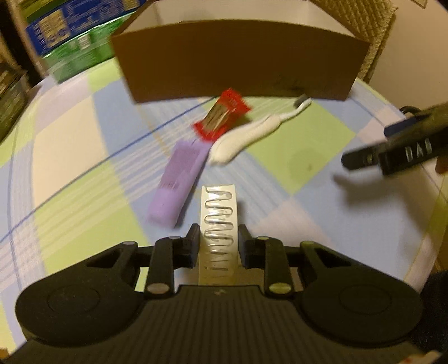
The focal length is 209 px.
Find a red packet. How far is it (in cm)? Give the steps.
Position in the image: (223, 113)
Endpoints: (199, 137), (241, 96)
Size in the image = √((241 - 199)² + (137 - 96)²) = 59 px
Real size ≈ 6.9 cm
Depth = focal length × real size / size in the image = 209 × 6.9 / 59 = 24.4 cm
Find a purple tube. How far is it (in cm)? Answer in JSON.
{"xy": [179, 182], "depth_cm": 19.4}
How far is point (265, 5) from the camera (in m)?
0.32
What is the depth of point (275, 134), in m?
0.25
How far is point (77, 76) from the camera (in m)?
0.36
